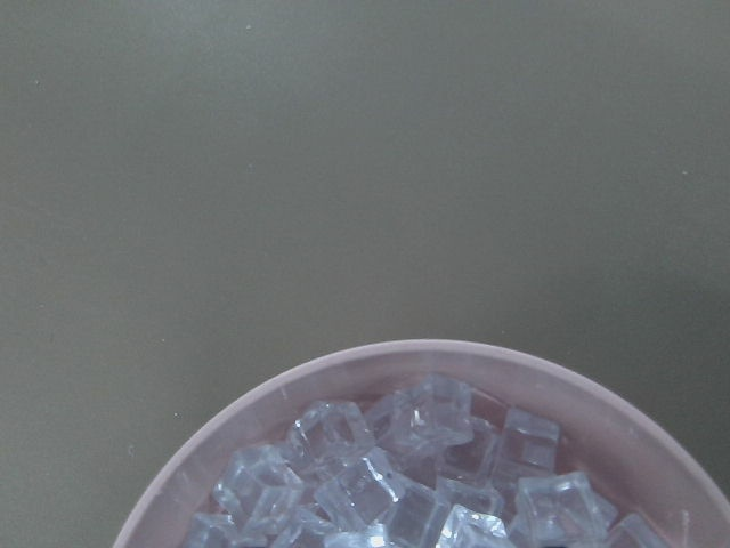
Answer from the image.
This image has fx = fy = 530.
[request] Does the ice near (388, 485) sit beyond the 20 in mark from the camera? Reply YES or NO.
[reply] NO.
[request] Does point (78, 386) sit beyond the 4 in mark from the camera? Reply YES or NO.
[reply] YES.
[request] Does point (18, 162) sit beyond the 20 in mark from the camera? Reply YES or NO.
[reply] NO.
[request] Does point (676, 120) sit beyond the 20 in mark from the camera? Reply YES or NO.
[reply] NO.
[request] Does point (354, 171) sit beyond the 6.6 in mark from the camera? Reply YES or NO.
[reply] YES.
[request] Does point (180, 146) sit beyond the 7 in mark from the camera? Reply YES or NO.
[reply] YES.
